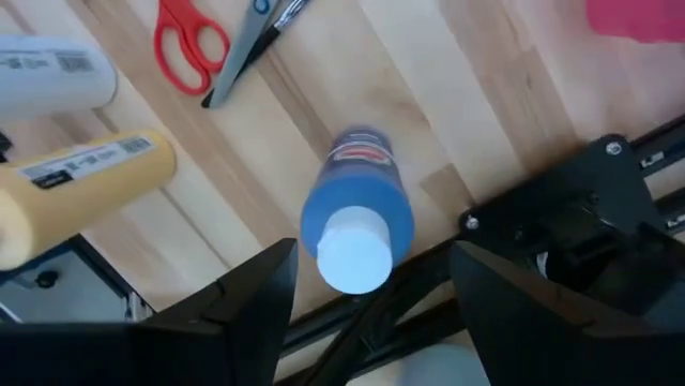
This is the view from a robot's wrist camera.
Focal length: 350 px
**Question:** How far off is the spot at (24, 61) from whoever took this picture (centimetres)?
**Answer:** Approximately 20.2 cm.

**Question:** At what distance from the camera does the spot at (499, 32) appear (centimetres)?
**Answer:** Approximately 23.8 cm.

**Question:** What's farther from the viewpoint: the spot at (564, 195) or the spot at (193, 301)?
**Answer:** The spot at (564, 195).

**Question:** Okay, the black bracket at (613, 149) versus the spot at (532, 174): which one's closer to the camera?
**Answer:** The black bracket at (613, 149).

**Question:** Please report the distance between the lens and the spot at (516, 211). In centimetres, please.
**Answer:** Approximately 25.4 cm.

